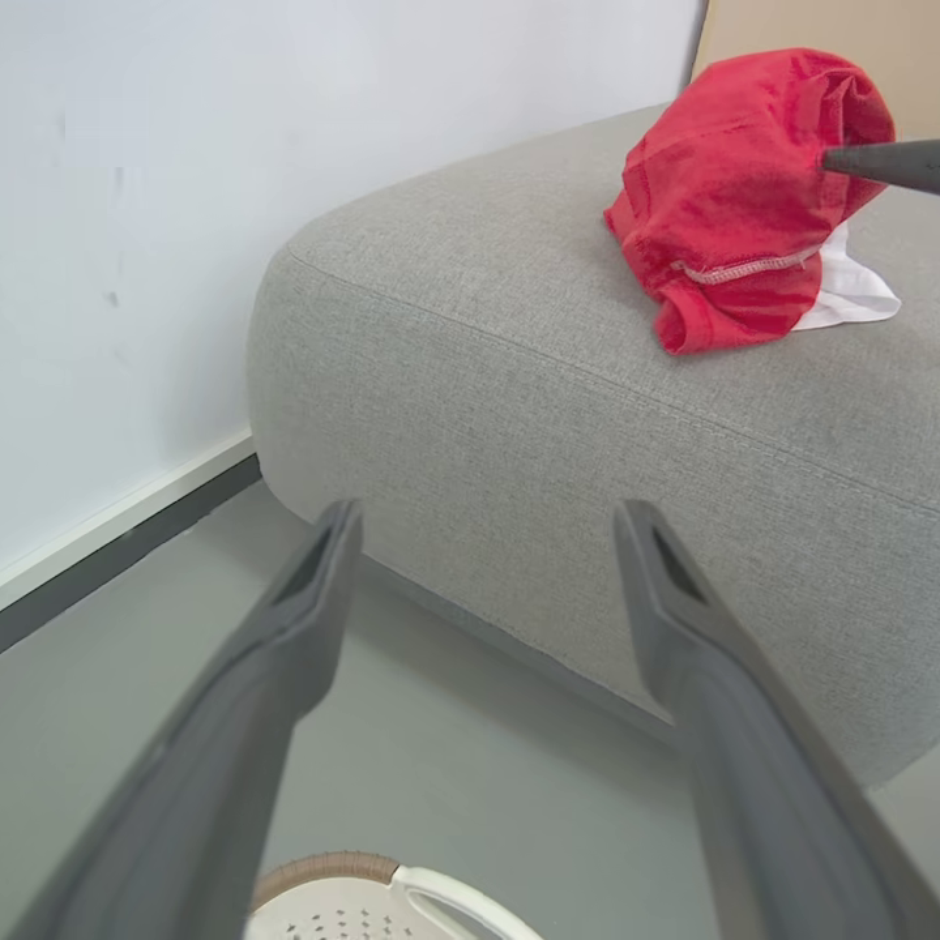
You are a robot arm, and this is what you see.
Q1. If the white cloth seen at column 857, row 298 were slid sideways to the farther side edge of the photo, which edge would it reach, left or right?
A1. left

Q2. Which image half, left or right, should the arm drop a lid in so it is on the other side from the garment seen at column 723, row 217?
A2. left

